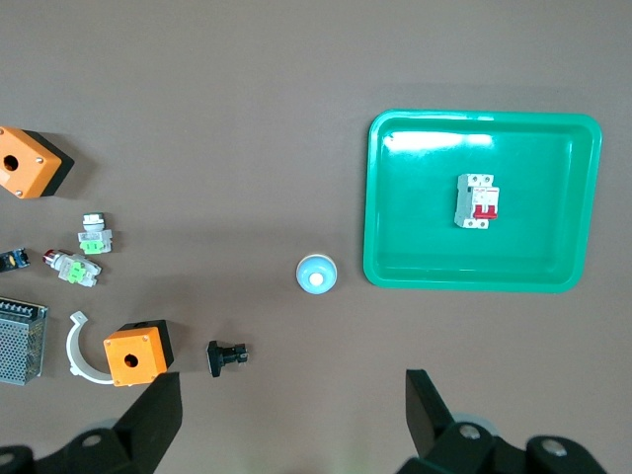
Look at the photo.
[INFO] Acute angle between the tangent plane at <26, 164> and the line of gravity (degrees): 86
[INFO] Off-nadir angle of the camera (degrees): 10
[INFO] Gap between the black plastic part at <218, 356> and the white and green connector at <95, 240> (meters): 0.215
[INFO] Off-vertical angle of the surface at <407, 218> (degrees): 90
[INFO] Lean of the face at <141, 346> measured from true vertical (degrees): 89
